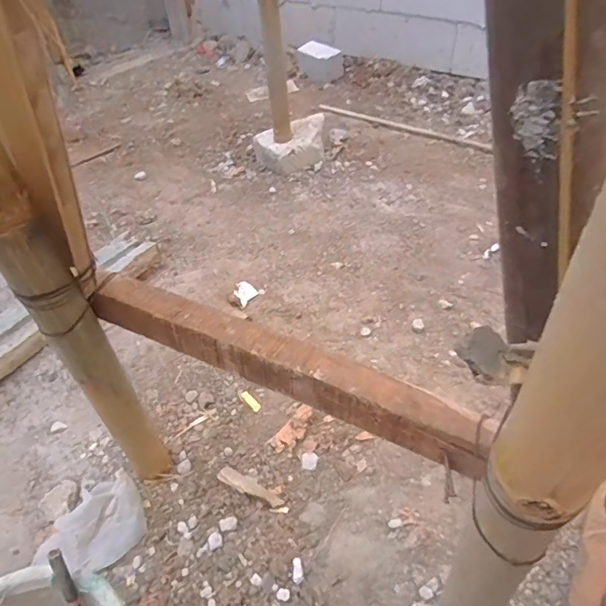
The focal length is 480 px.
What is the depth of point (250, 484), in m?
0.81
